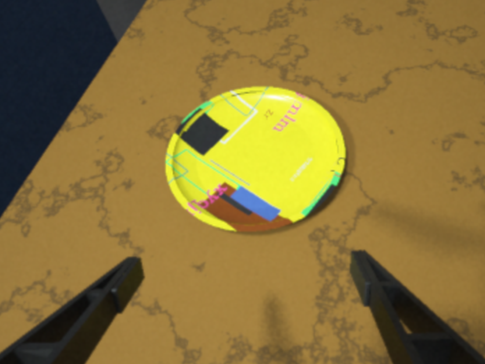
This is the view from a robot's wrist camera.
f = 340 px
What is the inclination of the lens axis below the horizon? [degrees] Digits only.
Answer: 56
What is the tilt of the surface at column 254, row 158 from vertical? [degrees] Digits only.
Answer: 90
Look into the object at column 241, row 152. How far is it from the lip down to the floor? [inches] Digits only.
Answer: 0.3
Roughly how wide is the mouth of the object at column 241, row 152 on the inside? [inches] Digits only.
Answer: 4.8
